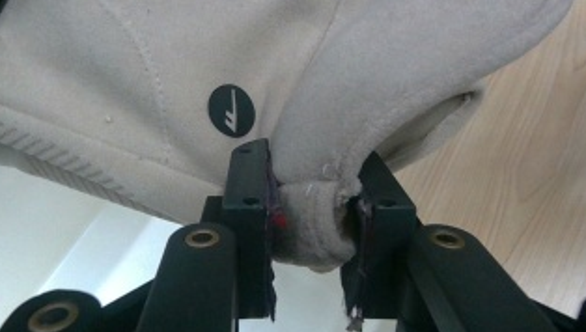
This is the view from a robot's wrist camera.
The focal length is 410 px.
Taking 47 millimetres as the threshold, is point <517, 299> beyond it from the camera? Return a boolean.
true
Which object, point <209, 237> or point <142, 96>, has more distance to the camera?
point <142, 96>
Depth reading at the small round logo @ <230, 110>?
around 108 millimetres
Estimate the camera's range to point <536, 267>.
around 270 millimetres
the depth at point <331, 83>?
around 96 millimetres
Please report the distance between the lens and point <293, 105>.
around 100 millimetres
How far does point <209, 237> sit from point <293, 105>?
around 42 millimetres
What is the distance between the small round logo @ <230, 110> and point <142, 96>, measured point to point?
around 24 millimetres
